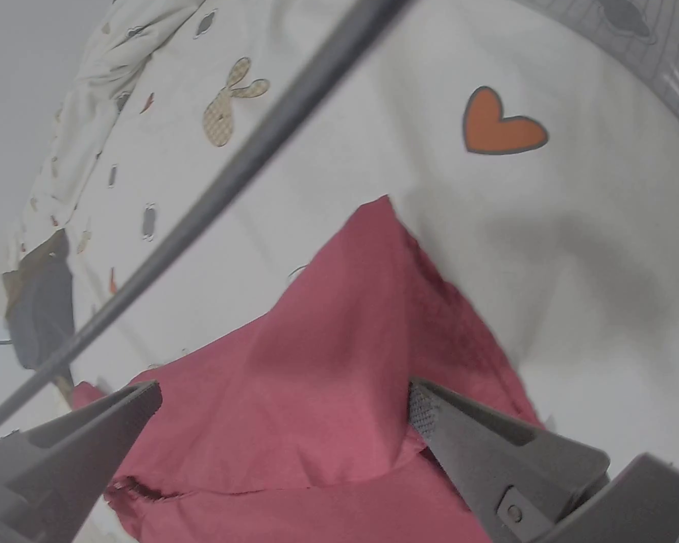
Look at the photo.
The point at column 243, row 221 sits 17.9 centimeters from the camera.
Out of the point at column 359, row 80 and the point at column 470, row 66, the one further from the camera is the point at column 359, row 80.
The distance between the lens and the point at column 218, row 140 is 19.3 centimeters.
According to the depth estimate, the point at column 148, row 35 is 23.5 centimeters from the camera.
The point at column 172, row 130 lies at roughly 23.0 centimeters from the camera.
